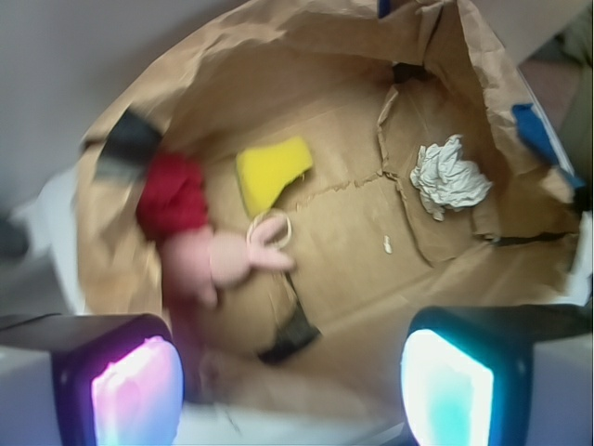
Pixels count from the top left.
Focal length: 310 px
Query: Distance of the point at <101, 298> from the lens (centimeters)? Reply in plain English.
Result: The point at <101, 298> appears at a camera distance of 14cm.
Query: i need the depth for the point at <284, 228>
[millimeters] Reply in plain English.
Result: From where the picture was taken, the point at <284, 228> is about 218mm away.
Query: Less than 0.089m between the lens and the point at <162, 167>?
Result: No.
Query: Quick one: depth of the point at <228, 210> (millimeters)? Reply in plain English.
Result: From the lens, the point at <228, 210> is about 236mm away.
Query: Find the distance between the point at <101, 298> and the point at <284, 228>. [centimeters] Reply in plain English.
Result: The estimated distance from the point at <284, 228> to the point at <101, 298> is 12cm.
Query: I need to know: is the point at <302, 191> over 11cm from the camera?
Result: Yes.
